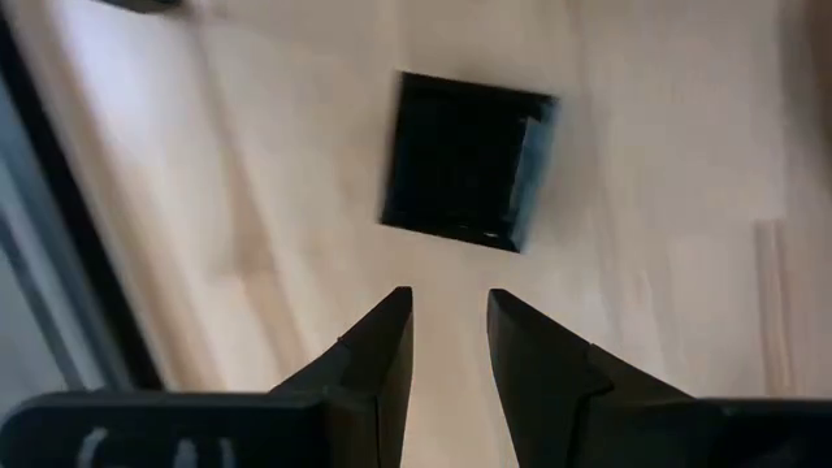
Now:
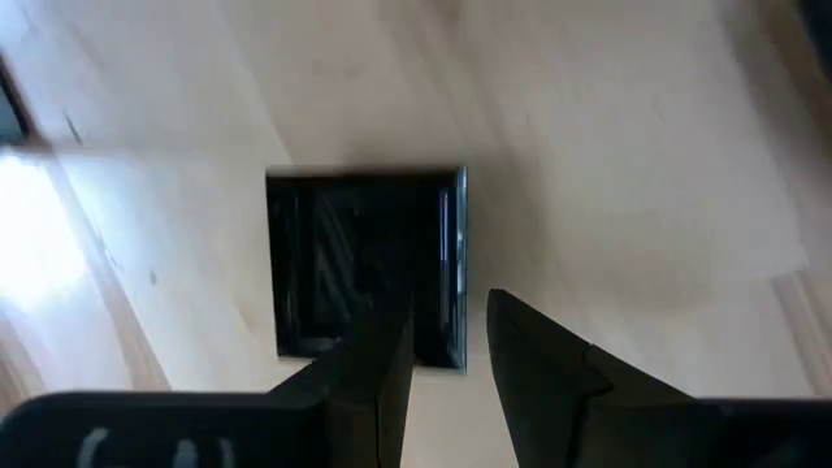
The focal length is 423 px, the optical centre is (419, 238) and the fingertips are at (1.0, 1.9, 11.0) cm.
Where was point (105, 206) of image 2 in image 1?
[237, 78]
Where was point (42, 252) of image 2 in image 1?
[171, 110]
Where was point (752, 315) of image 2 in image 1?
[733, 248]
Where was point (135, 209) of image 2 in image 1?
[264, 86]
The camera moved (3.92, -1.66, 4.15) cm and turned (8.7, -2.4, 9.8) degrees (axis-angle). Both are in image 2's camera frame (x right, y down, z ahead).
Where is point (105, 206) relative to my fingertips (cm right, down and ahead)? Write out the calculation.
In image 1: (237, 78)
Lens distortion: small
With the camera's turn undone = (237, 78) rotated by (-8.7, 2.4, -9.8) degrees = (246, 179)
Shift in x = 246 - 105 = 141 px
Pixels from centre = 246 - 419 = -173 px
Depth = (focal length * move right - pixels from centre * move ahead) / shift = (423 * 3.92 - (-173) * 4.15) / 141 = (1658.16 - (-717.95)) / 141 = 2376.11 / 141 = 16.9 cm
Right of the camera ≈ -12.7 cm
Down from the camera ≈ -1.3 cm
From the fingertips = (right, down, depth) - fingertips = (-12.7, -1.3, 16.9) - (1.0, 1.9, 11.0) = (-13.7, -3.2, 5.9) cm
Between the fingers? no
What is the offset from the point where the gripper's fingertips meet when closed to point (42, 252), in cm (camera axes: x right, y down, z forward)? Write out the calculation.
In image 1: (171, 110)
Lens distortion: small
With the camera's turn undone = (171, 110) rotated by (-8.7, 2.4, -9.8) degrees = (188, 219)
Shift in x = 188 - 42 = 146 px
Pixels from centre = 188 - 419 = -231 px
Depth = (focal length * move right - pixels from centre * move ahead) / shift = (423 * 3.92 - (-231) * 4.15) / 146 = (1658.16 - (-958.65)) / 146 = 2616.81 / 146 = 17.9 cm
Right of the camera ≈ -16.2 cm
Down from the camera ≈ 0.6 cm
From the fingertips = (right, down, depth) - fingertips = (-16.2, 0.6, 17.9) - (1.0, 1.9, 11.0) = (-17.2, -1.3, 6.9) cm
Between the fingers? no
